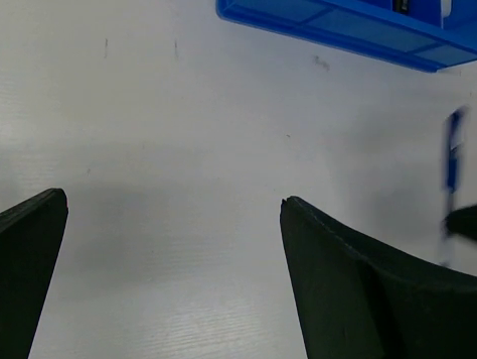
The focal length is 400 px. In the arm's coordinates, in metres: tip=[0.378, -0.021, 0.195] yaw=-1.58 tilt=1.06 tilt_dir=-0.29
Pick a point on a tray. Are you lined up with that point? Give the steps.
Tray: pixel (338, 12)
Going straight down, the gripper lands at: (78, 199)
Offset right in the picture ≈ 0.212 m
Offset up in the picture ≈ 0.170 m
Picture right, in the arm's axes = (cos(yaw), sin(yaw)) = (cos(-1.58), sin(-1.58)) = (-0.009, -1.000)
Picture up, in the arm's axes = (-sin(yaw), cos(yaw)) = (1.000, -0.009)
Move = offset right · picture right + offset up · picture up = 0.212 · (-0.009, -1.000) + 0.170 · (1.000, -0.009) = (0.168, -0.214) m
Goal = tip + move = (0.378, -0.021) + (0.168, -0.214) = (0.546, -0.235) m
Length of the move = √(0.168² + (-0.214)²) = 0.272 m
Lined up (within 0.02 m)? 0.272 ≥ 0.02, so no
